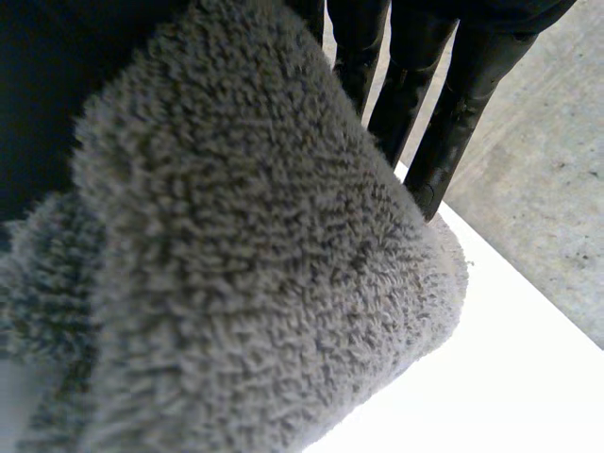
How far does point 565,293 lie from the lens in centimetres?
53.6

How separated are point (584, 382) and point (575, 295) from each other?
26.4 centimetres

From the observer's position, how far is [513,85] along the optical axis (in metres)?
0.57

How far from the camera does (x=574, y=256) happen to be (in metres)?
0.53

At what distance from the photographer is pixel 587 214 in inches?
20.47

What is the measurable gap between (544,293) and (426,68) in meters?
0.56

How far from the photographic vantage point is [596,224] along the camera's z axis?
0.52 m

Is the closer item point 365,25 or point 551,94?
point 365,25

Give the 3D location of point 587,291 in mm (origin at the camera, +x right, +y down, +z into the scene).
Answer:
(409, 96, 522)

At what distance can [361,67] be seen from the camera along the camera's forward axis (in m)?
0.12

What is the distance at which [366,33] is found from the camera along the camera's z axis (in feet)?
0.38

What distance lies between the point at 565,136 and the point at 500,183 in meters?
0.10

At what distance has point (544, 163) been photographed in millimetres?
548

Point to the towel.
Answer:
[246, 245]

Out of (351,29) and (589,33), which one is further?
(589,33)

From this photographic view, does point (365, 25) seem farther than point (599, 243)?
No

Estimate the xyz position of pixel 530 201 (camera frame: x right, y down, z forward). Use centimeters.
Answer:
(35.2, -3.3, 55.9)

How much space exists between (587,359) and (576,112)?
1.114 ft
